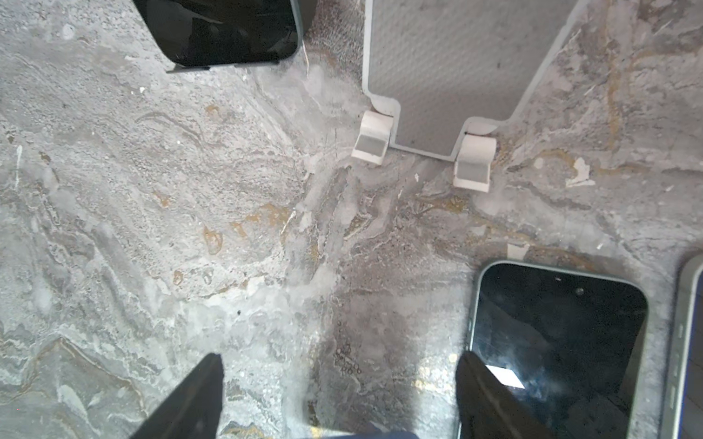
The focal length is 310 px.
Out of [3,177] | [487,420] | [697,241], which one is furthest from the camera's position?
[3,177]

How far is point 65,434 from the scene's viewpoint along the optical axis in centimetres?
22.1

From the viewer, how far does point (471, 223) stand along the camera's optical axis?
165 millimetres

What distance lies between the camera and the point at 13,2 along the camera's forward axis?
0.648 feet

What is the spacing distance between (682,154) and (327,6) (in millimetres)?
184

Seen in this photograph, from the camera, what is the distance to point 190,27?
0.13m

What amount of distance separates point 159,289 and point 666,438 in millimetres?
274

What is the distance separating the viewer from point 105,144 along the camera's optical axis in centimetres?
19.5

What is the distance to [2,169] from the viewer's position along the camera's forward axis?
211 millimetres

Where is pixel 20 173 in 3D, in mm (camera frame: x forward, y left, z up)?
(209, 235, 31)

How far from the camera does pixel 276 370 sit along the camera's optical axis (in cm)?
18.9

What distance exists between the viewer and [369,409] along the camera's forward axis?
183 millimetres

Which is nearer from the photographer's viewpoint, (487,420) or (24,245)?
(487,420)

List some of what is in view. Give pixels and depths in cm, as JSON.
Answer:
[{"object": "blue-edged phone", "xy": [557, 346], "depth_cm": 15.6}, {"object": "empty white stand", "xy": [478, 30], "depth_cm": 10.1}]

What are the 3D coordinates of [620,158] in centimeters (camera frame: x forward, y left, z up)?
(15.1, -12.6, 2.8)

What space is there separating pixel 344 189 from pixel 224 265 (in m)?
0.09

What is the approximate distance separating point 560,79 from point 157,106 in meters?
0.23

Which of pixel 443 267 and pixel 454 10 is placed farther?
pixel 443 267
